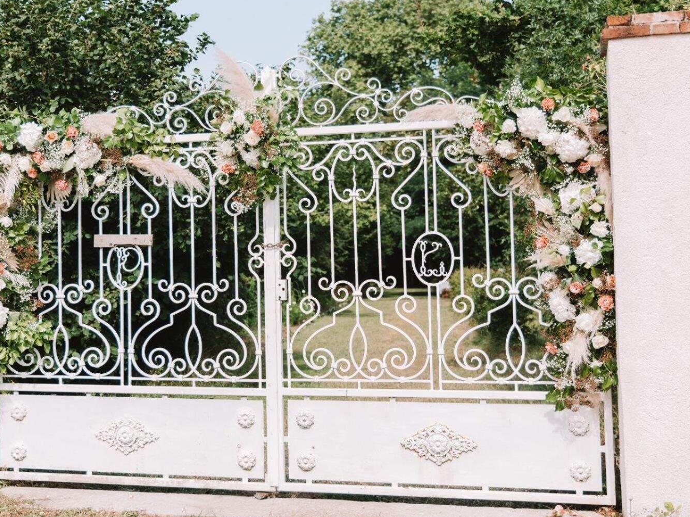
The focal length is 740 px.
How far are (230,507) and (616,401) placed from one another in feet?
8.12

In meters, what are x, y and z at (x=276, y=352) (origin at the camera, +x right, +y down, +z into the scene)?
(-0.42, 0.58, 4.53)

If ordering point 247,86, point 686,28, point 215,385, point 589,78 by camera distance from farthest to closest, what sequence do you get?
point 215,385 → point 589,78 → point 247,86 → point 686,28

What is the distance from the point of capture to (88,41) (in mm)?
6743

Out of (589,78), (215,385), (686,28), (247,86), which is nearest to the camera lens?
(686,28)

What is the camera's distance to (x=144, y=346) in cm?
472

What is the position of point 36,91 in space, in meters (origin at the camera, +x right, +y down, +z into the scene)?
(-2.82, -1.53, 6.73)

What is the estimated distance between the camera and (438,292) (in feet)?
14.4

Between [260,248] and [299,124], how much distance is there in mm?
4009

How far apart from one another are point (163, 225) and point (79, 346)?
1.43 metres

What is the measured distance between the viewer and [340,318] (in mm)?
16387

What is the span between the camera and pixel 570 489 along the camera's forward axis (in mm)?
4250

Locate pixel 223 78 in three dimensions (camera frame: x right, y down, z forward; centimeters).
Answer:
(-75, -111, 458)

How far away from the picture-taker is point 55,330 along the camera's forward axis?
189 inches

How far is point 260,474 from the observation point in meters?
4.58

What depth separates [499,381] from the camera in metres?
4.16

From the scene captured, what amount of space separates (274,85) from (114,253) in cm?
310

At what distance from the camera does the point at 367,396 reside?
4.51 metres

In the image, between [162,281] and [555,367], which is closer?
[555,367]

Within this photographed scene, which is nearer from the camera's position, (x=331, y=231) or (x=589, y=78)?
(x=331, y=231)

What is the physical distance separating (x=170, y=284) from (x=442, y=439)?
1.93 m

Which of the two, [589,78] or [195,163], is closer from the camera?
[195,163]

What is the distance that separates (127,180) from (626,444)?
3.38 metres
